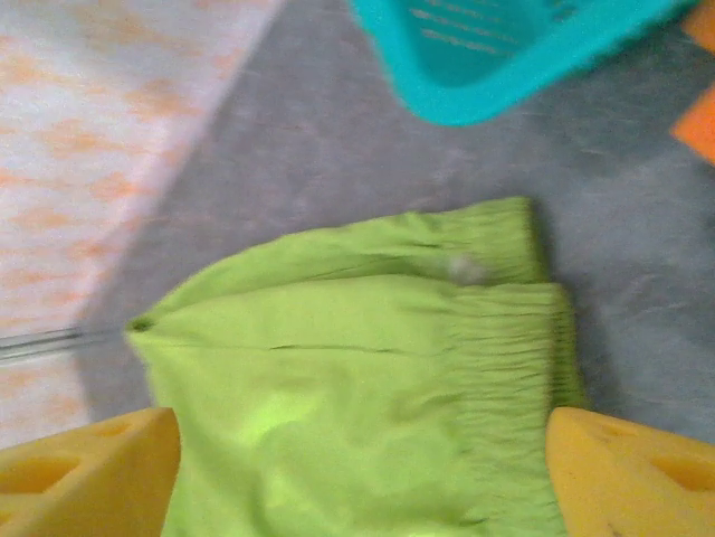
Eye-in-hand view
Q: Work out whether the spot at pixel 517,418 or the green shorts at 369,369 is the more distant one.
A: green shorts at 369,369
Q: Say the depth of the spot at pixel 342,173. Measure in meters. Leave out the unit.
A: 0.331
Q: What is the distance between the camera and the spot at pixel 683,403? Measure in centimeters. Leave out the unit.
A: 20.2
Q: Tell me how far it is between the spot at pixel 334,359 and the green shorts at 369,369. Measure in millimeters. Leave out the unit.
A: 31
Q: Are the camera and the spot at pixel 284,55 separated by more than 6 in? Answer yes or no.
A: yes
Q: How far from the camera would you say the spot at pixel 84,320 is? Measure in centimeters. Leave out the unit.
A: 73.1
